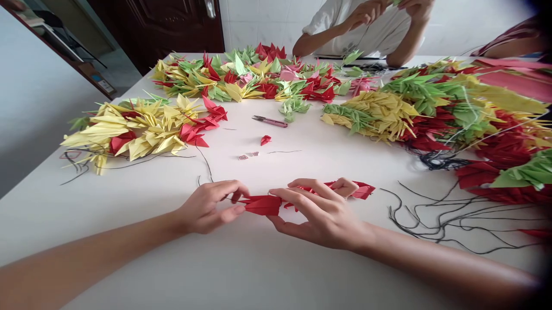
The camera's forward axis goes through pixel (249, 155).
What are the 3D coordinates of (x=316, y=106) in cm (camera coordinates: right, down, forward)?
(21.2, -20.7, 43.3)

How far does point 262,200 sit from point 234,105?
1.255 ft

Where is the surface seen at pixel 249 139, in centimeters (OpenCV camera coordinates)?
(-0.1, -5.2, 33.9)

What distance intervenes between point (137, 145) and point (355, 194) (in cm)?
44.8

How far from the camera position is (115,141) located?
30.9cm

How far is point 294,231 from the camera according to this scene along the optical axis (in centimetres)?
16.8

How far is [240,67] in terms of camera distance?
42.6cm

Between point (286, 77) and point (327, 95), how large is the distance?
6.46 inches

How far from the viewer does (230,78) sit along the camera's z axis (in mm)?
440

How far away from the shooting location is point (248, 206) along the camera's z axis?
0.580 feet

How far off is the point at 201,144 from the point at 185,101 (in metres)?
0.20

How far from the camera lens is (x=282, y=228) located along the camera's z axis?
0.17 m

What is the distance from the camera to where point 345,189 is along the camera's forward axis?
0.584 ft

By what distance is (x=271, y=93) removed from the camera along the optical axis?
0.45 m

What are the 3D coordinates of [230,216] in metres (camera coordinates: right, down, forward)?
(-0.022, 0.090, 0.152)

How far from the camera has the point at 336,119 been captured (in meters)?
0.36

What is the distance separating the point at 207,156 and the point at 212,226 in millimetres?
196
